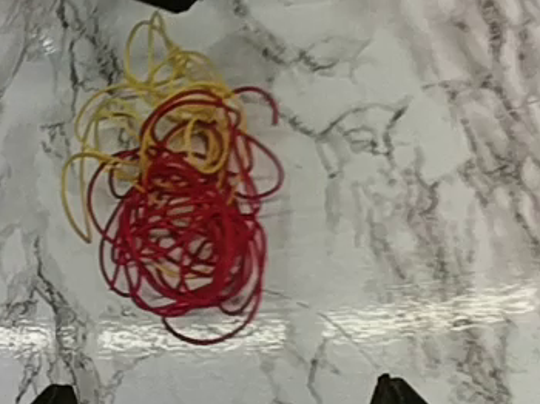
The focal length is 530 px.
- Depth of the spot at pixel [335, 298] from the viewer?
- About 24.4 cm.
- How far does the camera sit from the spot at pixel [449, 104]?
- Estimated at 26.6 cm.
- Next, the distance between the spot at pixel [394, 284] and the spot at pixel [85, 175].
- Roughly 16.3 cm in a straight line.
- Can you tell how far the spot at pixel [85, 175] is from the camera?
- I'd estimate 26.2 cm.
- How far away does the spot at pixel [471, 171] sit from the point where this was shot?
- Approximately 25.7 cm.
